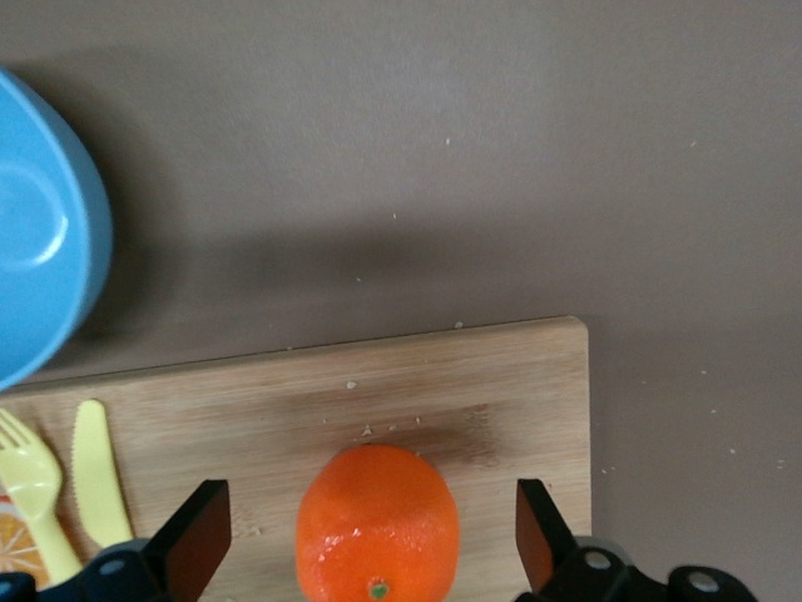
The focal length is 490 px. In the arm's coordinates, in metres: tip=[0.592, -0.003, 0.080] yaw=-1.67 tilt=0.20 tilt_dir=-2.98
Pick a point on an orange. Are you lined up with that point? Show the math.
Orange: at (376, 522)
Where the gripper would land: (375, 397)
Offset right in the image ≈ 0.000 m
Offset up in the image ≈ -0.028 m
Image right, in the arm's axes = (cos(yaw), sin(yaw)) = (cos(-1.67), sin(-1.67)) = (-0.099, -0.995)
Image up, in the arm's axes = (-sin(yaw), cos(yaw)) = (0.995, -0.099)
Move = offset right · image right + offset up · image up = 0.000 · (-0.099, -0.995) + (-0.028) · (0.995, -0.099) = (-0.028, 0.003) m
Target = tip + move = (0.592, -0.003) + (-0.028, 0.003) = (0.564, 0.000) m
Length of the move = √((-0.028)² + 0.003²) = 0.028 m
Lined up (within 0.02 m)? 0.028 ≥ 0.02, so no
